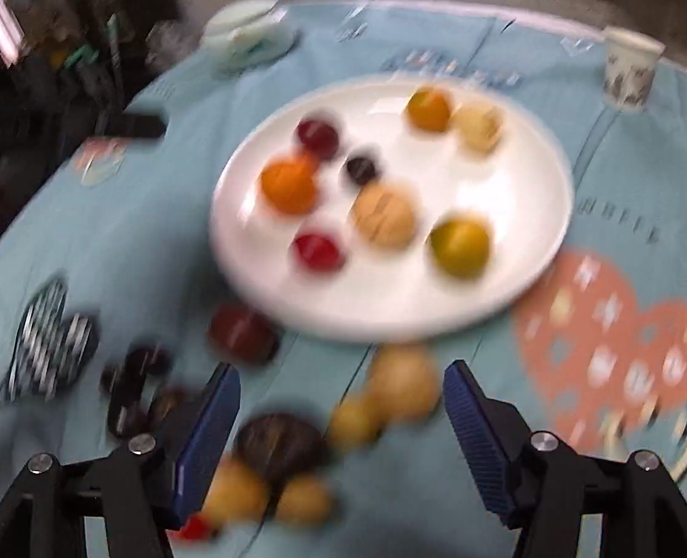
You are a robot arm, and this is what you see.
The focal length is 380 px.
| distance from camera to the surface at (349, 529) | 16.4 cm |
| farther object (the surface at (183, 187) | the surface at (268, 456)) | the surface at (183, 187) |
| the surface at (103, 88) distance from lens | 155.6 cm |
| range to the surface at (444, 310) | 20.2 cm |
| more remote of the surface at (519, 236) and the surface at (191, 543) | the surface at (519, 236) |
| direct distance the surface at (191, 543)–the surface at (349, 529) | 9.2 cm |
